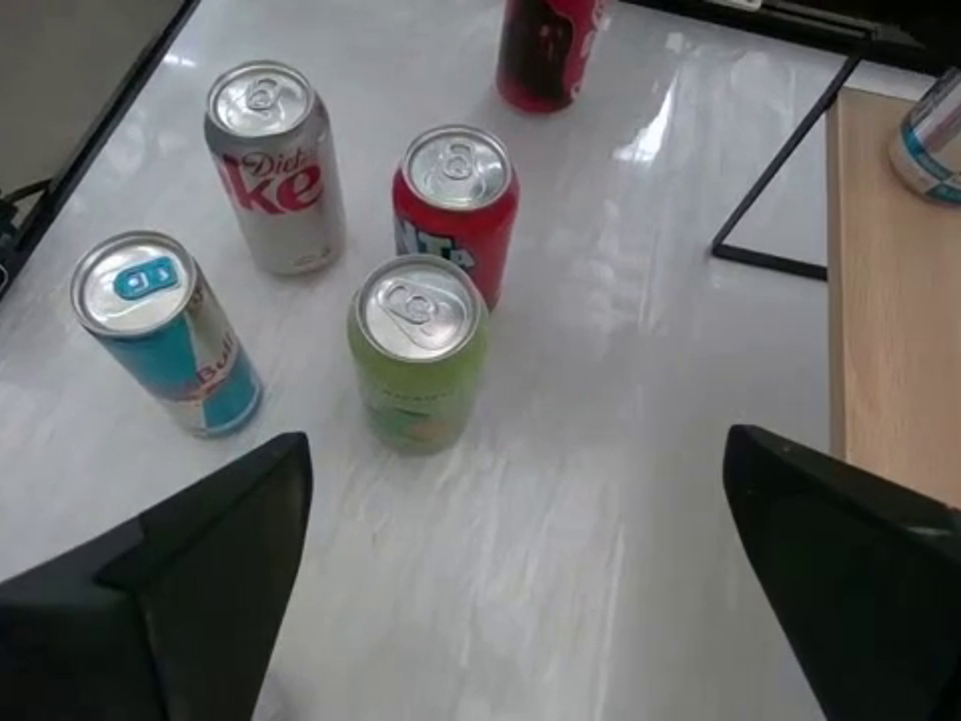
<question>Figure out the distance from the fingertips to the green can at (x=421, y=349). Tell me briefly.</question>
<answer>17.5 cm.</answer>
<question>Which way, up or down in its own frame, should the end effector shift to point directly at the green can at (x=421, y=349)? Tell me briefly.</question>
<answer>You'd move down.</answer>
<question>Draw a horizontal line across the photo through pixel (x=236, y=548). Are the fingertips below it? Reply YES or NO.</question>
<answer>NO.</answer>
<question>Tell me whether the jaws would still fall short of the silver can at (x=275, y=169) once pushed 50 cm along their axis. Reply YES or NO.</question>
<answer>NO</answer>
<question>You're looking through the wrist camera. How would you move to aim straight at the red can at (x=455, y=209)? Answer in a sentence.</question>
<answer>The offset is 1.3 cm to the left and 1.5 cm up.</answer>
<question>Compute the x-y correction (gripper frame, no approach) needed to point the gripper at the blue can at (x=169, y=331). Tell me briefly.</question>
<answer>Move 13.3 cm to the left and 2.8 cm down.</answer>
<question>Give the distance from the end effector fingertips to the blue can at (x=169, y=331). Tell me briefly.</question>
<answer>The gap is 21.2 cm.</answer>
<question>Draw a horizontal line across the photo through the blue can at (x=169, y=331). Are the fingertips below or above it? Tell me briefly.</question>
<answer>In the photo, the fingertips are below the blue can at (x=169, y=331).</answer>
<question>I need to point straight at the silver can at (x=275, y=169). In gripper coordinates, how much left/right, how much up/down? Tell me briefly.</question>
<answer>Go 10.7 cm to the left and 3.1 cm up.</answer>
